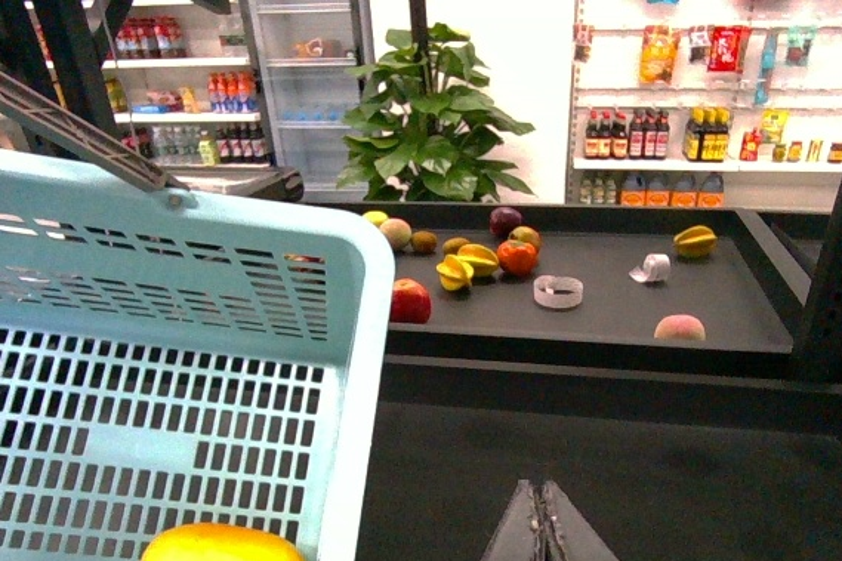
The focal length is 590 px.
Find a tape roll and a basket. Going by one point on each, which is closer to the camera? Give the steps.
Tape roll: at (558, 290), depth ≈ 114.2 cm
Basket: at (179, 296), depth ≈ 42.7 cm
Depths: 42.7 < 114.2
Closer to the camera: basket
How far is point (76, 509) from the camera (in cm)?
47.6
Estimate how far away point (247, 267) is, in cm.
37.0
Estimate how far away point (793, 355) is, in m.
0.806
